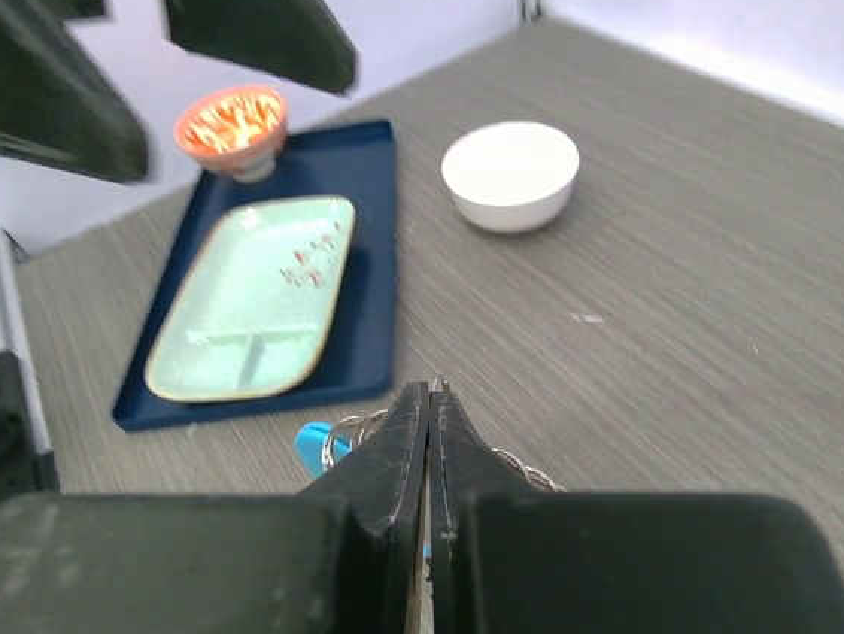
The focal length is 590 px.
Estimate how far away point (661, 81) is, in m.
0.613
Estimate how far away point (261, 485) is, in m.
0.377
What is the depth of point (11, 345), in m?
0.504
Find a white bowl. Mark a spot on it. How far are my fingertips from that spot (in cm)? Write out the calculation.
Where the fingertips would meet: pixel (426, 407), depth ≈ 14.9 cm
White bowl: pixel (510, 172), depth ≈ 51.8 cm
Ahead = object depth - fingertip depth = 51.8 - 14.9 = 36.9 cm
Right of the fingertips ≈ 6.8 cm
Down from the fingertips ≈ -16.3 cm
Total distance = √(ahead² + right² + down²) = √(36.9² + 6.8² + (-16.3)²) = 40.9 cm
